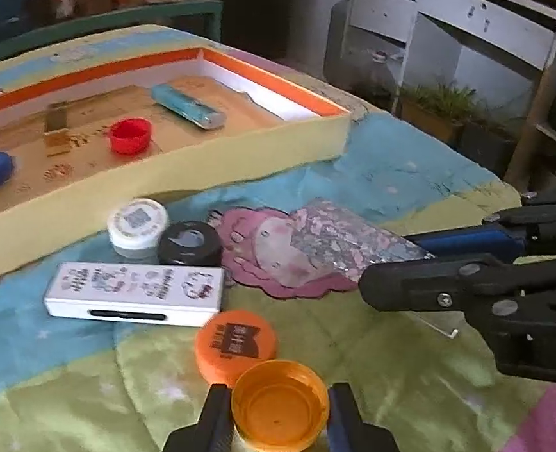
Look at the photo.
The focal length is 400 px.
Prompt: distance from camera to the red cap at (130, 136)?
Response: approx. 26.6 cm

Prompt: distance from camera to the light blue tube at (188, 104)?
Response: approx. 29.6 cm

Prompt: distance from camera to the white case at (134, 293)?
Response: approx. 15.0 cm

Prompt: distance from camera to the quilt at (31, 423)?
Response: approx. 10.8 cm

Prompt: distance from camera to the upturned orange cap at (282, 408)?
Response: approx. 11.4 cm

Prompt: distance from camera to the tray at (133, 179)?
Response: approx. 18.8 cm

